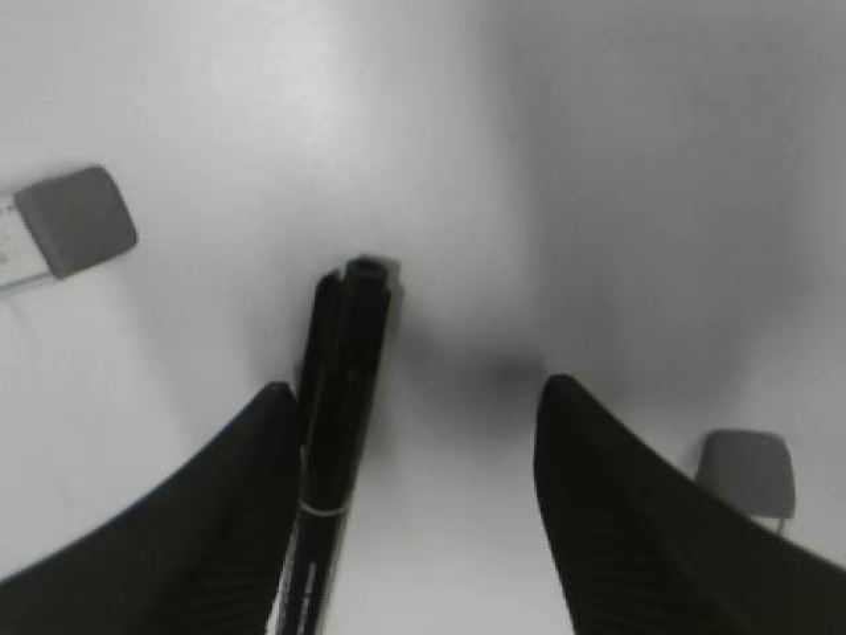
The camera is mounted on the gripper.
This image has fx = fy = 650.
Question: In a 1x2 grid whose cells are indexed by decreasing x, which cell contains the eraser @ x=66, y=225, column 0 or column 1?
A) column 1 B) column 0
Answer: A)

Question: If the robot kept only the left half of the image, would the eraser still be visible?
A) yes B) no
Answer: A)

